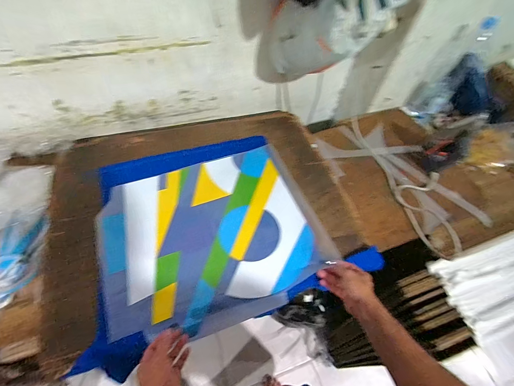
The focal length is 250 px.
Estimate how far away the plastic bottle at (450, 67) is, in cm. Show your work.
Opposite edges: (499, 16), (413, 117)
Actual span ≈ 45.1 cm
Apparent span = √((499 − 413)² + (117 − 16)²) = 133 px
Distance = focal length × actual span ÷ apparent span = 250 × 45.1 ÷ 133 = 84.8 cm
